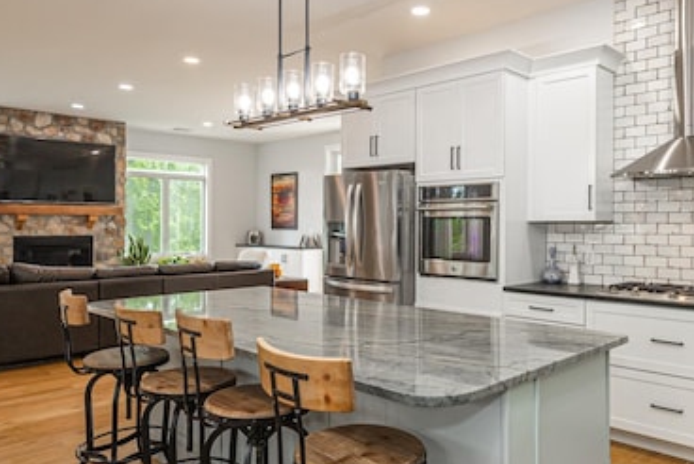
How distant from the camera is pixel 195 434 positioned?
3.12 m

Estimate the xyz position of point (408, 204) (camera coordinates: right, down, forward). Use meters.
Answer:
(0.48, -0.21, 4.43)

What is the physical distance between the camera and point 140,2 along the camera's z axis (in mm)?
4298

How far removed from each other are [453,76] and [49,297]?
396 centimetres

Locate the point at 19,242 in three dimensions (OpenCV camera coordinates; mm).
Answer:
(-4461, 138, 8522)

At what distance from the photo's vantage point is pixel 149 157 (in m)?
10.3

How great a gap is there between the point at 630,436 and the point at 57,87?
6.90 m

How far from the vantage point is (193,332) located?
210 cm

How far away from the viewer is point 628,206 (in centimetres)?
378

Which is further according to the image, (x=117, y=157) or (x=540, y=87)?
(x=117, y=157)

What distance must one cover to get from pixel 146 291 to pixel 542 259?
3728 millimetres

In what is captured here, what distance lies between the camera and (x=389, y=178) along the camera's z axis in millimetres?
4437

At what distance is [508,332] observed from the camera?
87.5 inches

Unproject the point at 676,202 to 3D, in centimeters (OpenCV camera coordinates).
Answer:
(210, -19, 356)

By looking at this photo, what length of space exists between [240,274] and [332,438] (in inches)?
179

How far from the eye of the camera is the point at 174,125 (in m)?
9.65

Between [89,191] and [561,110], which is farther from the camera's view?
[89,191]

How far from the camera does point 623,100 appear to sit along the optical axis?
380cm

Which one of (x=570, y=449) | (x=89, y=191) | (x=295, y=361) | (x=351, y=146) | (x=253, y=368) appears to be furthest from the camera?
(x=89, y=191)

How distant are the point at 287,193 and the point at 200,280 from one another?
190 inches

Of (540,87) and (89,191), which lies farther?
(89,191)

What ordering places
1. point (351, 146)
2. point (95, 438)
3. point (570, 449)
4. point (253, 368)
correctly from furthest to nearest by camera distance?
point (351, 146) → point (95, 438) → point (253, 368) → point (570, 449)

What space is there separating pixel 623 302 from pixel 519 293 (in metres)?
0.71
